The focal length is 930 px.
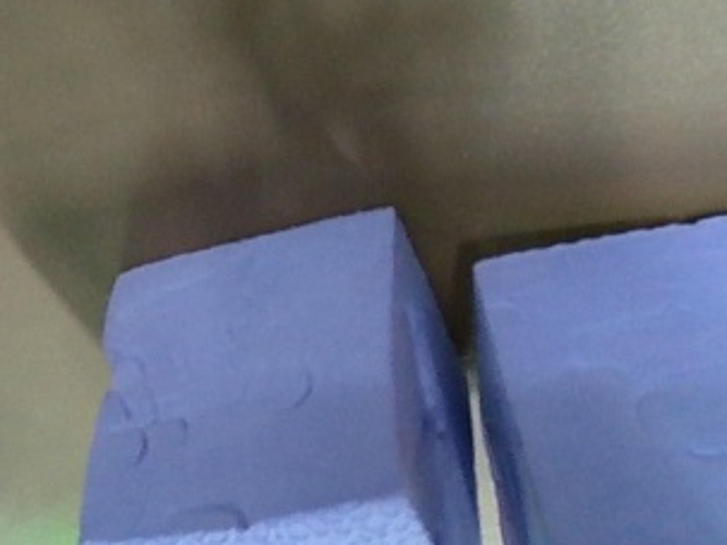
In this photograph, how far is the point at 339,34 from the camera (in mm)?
144

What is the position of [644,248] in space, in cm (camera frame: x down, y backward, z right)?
(-0.4, -17.3, 5.0)

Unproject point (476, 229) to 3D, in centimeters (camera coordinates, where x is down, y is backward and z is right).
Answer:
(-0.8, -17.7, 2.1)

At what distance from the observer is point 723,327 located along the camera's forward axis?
159mm

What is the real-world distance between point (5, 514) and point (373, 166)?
0.541ft

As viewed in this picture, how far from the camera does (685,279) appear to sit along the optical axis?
0.166m

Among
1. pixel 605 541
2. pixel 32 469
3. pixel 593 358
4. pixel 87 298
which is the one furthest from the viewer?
pixel 32 469

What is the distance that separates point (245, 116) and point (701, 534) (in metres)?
0.096

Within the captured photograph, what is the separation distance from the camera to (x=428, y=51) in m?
0.147

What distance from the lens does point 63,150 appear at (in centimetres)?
16.0

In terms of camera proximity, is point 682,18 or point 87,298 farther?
point 87,298

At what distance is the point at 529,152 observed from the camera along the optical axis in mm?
163

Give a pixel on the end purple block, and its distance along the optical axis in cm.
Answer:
[281,430], 14.7 cm

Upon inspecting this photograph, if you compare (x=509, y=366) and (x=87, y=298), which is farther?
(x=87, y=298)

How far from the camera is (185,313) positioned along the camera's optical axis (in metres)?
0.169

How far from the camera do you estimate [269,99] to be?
153mm

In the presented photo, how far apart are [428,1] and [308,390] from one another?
0.063 m

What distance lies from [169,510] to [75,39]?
7.6cm
